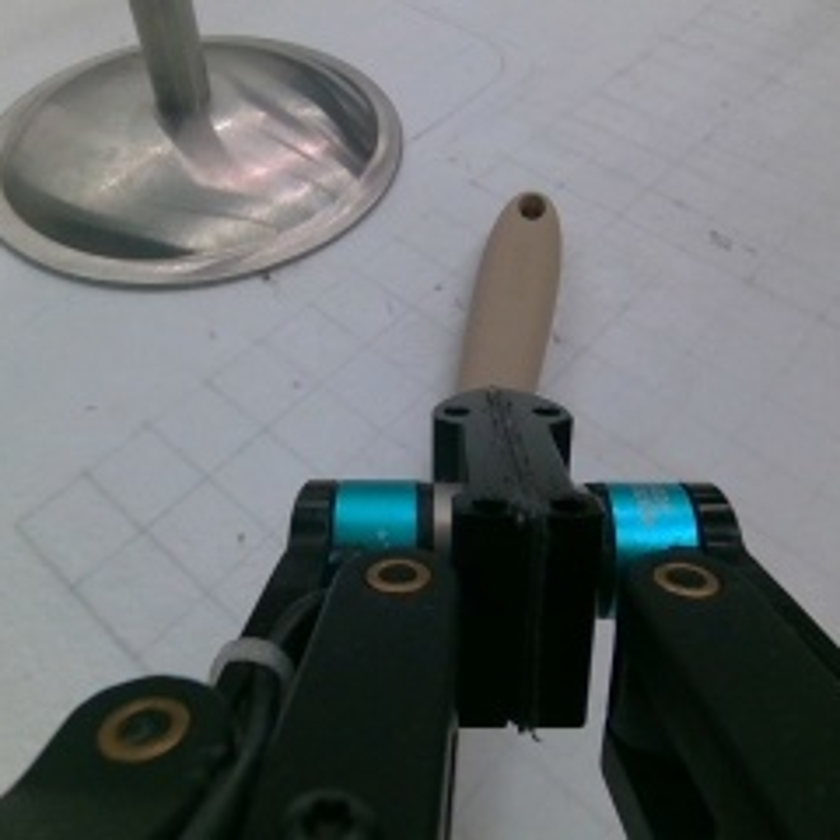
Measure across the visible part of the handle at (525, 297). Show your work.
Physical size ≈ 2.1 cm
Edges: (478, 287), (553, 303)
Size in pixels = sqrt((553 - 478)^2 + (303 - 287)^2) = 77 px
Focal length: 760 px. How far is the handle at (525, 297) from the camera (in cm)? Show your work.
Distance = focal length * physical size / size in pixels = 760 * 2.1 / 77 = 20.7 cm
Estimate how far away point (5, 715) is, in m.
0.153
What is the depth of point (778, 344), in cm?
21.9
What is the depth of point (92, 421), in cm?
19.8
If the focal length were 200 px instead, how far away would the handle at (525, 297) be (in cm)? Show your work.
Distance = focal length * physical size / size in pixels = 200 * 2.1 / 77 = 5.5 cm
